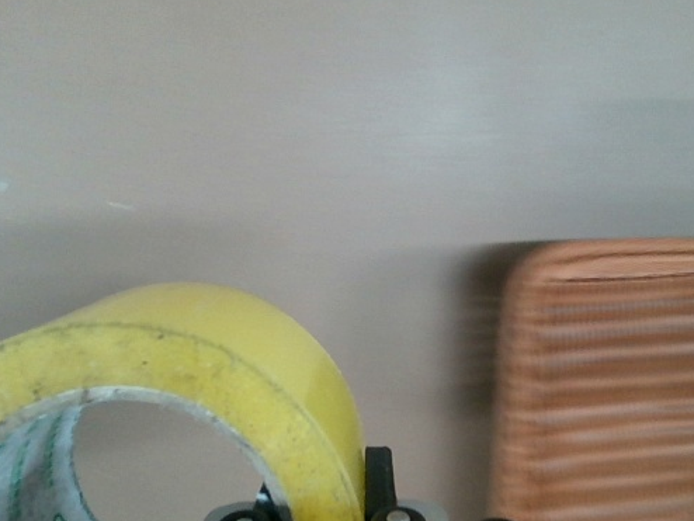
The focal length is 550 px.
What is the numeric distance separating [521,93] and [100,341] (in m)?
0.316

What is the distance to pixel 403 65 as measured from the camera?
338 millimetres

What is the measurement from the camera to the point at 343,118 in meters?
0.338

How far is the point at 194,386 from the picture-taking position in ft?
0.370

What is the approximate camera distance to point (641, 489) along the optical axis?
40.8 centimetres

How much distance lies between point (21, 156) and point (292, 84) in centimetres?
16.0

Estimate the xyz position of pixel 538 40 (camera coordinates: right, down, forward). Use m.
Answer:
(0.123, -0.141, 0.347)

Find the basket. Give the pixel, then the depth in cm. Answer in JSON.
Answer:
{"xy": [662, 419], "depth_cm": 40.0}

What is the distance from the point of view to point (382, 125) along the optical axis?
34.2cm

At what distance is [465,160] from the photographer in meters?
0.352

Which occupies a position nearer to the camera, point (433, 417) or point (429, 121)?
point (429, 121)

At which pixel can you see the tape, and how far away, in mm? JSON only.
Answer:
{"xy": [184, 389], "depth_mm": 113}

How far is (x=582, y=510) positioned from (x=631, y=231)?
0.215 metres

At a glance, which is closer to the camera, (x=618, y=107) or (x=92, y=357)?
(x=92, y=357)

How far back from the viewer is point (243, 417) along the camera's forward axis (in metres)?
0.114

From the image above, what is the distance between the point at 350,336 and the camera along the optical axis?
359 mm

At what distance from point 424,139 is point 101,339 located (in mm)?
272

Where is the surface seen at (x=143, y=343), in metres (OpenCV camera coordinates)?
(-0.041, 0.017, 0.111)

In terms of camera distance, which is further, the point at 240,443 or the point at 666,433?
the point at 666,433
